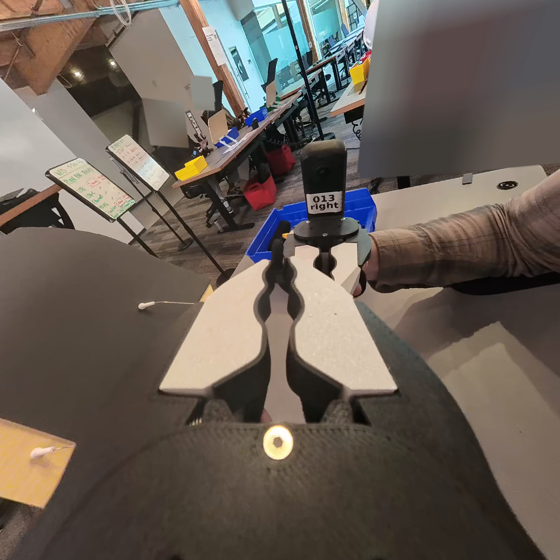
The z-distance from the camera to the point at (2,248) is 437 mm.
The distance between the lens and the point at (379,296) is 478 mm.
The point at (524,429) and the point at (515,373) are 67 mm apart.
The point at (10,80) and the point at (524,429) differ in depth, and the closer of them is the point at (524,429).
